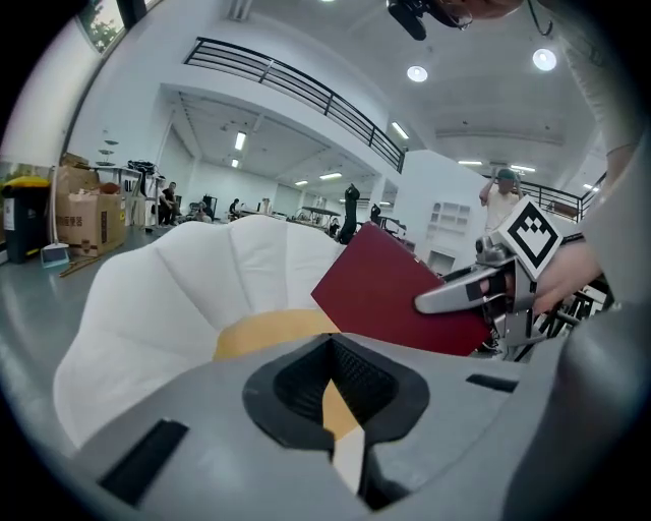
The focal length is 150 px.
Q1. For this image, determine the depth of the book @ (387,301).
A1. 204 mm

Q2. Say the depth of the spot at pixel (276,146).
A2. 3905 mm

Q3. how far away is the spot at pixel (301,328) from the camera in this shot
A3. 401 mm

Q4. Estimate depth: the spot at pixel (376,281).
A4. 213 mm

Q5. Can you tell how far the spot at pixel (264,257) is from the camera?
A5. 521 mm

Q6. Find how much deeper the spot at pixel (466,244) is than the spot at pixel (185,227) in this image.
A6. 2628 mm

